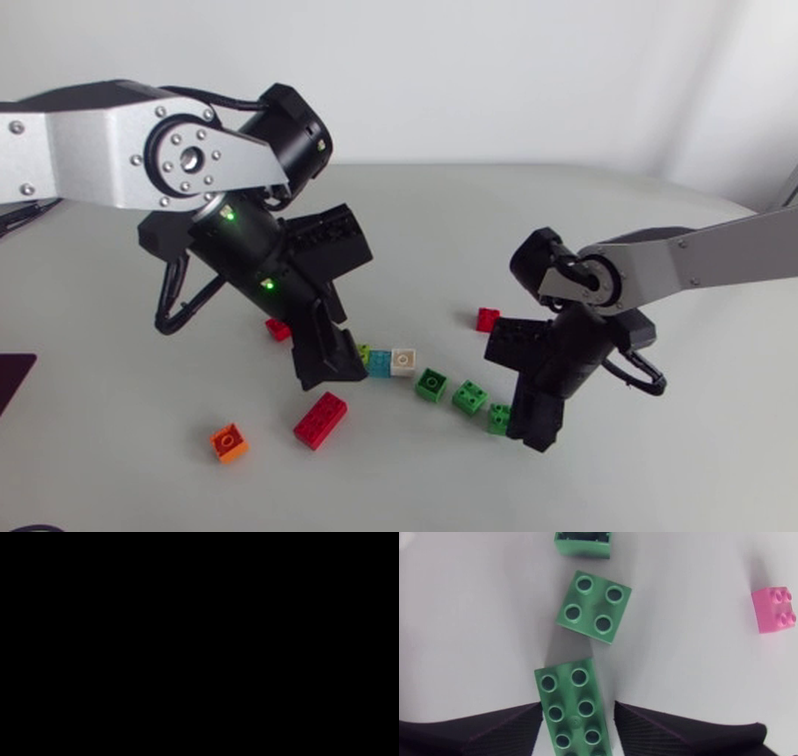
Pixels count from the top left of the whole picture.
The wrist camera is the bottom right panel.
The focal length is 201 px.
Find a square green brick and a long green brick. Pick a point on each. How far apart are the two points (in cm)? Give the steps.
Square green brick: pixel (593, 606), depth ≈ 9.9 cm
Long green brick: pixel (576, 726), depth ≈ 9.9 cm
Gap in the image plane ≈ 6.2 cm
Depth gap = 9.9 - 9.9 = 0.0 cm
Straight-line distance = √(gap in the image plane² + depth gap²) = √(6.2² + 0.0²) = 6.2 cm
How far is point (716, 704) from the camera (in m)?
0.11
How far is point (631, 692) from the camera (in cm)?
11.6
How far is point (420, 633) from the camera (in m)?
0.14
